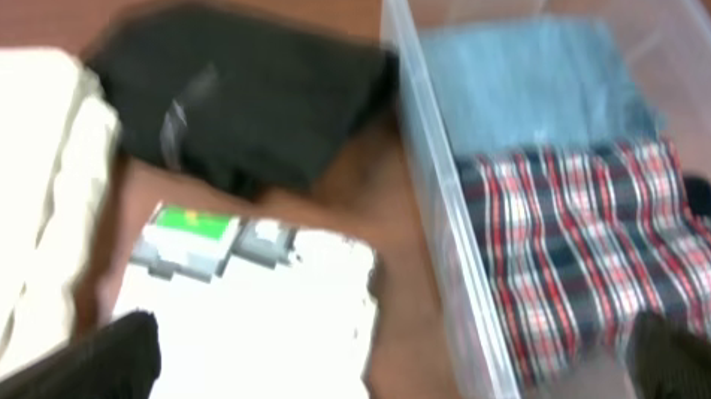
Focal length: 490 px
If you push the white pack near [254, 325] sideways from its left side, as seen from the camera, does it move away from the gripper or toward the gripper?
toward the gripper
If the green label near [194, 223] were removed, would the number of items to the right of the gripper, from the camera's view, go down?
no
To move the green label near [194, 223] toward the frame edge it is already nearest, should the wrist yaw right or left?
right
